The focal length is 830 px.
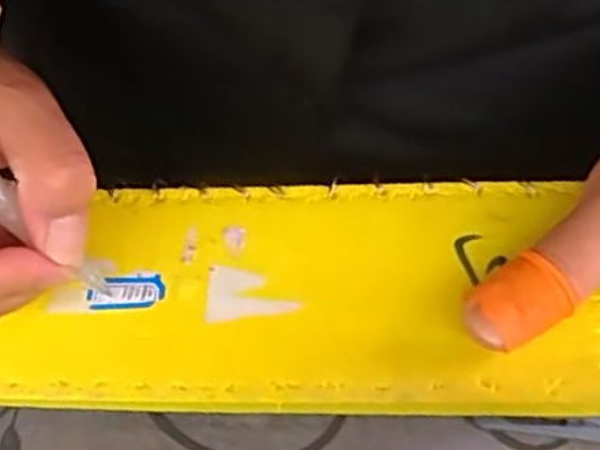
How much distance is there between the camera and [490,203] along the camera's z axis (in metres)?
0.291

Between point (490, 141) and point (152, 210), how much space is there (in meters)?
0.138

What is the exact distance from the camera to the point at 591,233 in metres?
0.255

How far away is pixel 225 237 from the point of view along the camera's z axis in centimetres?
29.5

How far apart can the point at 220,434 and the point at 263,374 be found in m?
0.056

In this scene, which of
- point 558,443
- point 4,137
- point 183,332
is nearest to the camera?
point 4,137

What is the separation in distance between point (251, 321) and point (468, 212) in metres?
0.084

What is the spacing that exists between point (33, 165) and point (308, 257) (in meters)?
0.098

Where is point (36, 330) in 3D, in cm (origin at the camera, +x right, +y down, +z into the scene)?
(-9.4, 3.7, 28.5)

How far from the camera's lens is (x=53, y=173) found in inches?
9.69

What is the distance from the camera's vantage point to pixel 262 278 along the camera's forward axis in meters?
0.285

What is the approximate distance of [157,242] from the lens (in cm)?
29.7

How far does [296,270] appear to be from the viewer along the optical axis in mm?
285

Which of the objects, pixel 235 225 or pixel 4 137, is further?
pixel 235 225

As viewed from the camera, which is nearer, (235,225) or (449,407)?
(449,407)

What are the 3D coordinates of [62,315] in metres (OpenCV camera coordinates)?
(-0.085, 0.032, 0.288)

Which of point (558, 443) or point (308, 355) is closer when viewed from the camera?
point (308, 355)

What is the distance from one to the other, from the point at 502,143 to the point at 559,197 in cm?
5.9

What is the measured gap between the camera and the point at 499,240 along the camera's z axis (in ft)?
0.924

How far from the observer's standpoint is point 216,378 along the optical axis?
270mm

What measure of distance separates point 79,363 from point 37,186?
0.222 ft

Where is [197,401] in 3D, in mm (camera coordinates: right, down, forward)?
(-34, 59, 270)

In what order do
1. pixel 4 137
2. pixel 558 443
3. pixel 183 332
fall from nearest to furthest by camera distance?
1. pixel 4 137
2. pixel 183 332
3. pixel 558 443
